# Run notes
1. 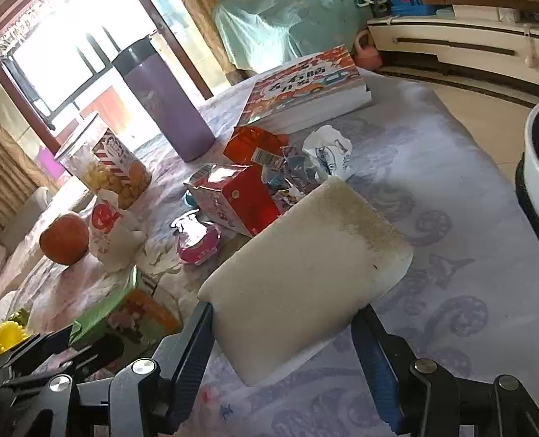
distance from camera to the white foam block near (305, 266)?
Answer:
11.1 centimetres.
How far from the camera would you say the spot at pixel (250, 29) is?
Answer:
161.0 centimetres.
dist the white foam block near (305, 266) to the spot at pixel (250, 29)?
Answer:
192.2 centimetres.
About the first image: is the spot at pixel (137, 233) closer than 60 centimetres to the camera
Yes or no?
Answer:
Yes.
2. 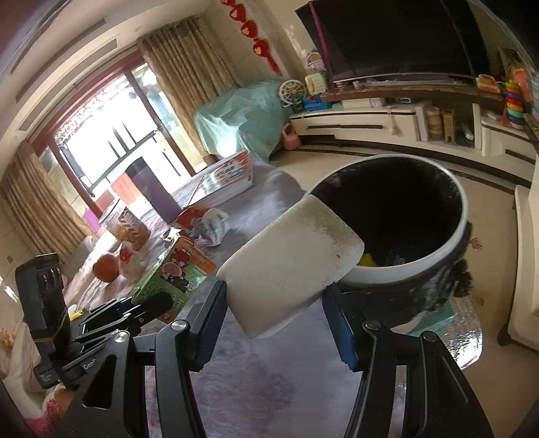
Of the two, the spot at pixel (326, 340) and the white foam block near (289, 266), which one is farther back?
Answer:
The spot at pixel (326, 340).
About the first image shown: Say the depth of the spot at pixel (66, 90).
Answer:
254.4 centimetres.
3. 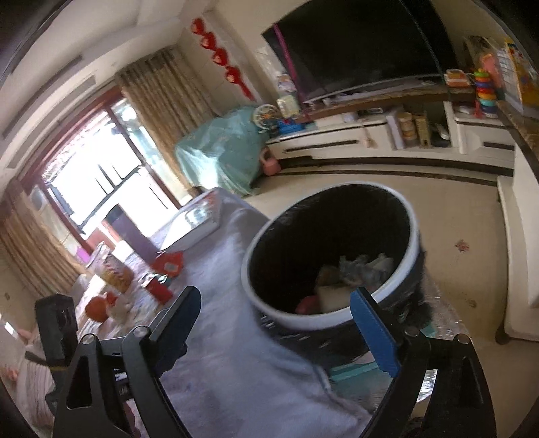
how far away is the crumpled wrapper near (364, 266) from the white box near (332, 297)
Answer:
5.4 centimetres.
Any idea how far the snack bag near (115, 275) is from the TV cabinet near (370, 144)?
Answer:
132.5 centimetres.
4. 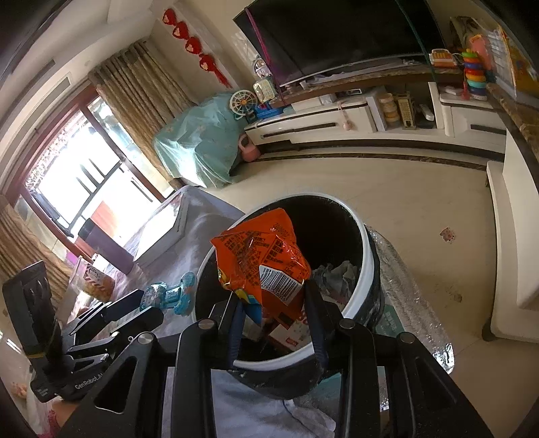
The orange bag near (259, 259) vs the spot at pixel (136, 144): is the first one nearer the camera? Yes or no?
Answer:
Yes.
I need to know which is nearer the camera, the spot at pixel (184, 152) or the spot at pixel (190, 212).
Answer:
The spot at pixel (190, 212).
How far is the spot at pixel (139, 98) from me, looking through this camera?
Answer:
159.3 centimetres.
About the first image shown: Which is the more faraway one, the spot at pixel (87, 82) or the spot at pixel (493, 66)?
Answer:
The spot at pixel (87, 82).
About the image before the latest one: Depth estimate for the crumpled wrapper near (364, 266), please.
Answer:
23.6 centimetres.
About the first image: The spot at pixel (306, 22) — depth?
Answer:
132.5 centimetres.
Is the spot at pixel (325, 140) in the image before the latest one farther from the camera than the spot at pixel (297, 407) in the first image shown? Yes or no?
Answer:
Yes.
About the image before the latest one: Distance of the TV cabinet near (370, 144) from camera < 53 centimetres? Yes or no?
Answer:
No.
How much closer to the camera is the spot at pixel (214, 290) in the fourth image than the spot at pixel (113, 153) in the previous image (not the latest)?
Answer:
218.2 centimetres.
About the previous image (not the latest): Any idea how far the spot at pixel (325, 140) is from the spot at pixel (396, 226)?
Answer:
122.8 centimetres.
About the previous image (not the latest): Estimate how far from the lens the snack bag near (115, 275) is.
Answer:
44.2 centimetres.
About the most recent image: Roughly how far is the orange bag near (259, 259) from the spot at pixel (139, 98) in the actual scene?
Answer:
258.6 centimetres.
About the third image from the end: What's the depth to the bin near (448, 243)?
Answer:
11.7 centimetres.
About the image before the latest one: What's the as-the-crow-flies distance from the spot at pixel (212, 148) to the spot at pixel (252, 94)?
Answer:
66.3 centimetres.
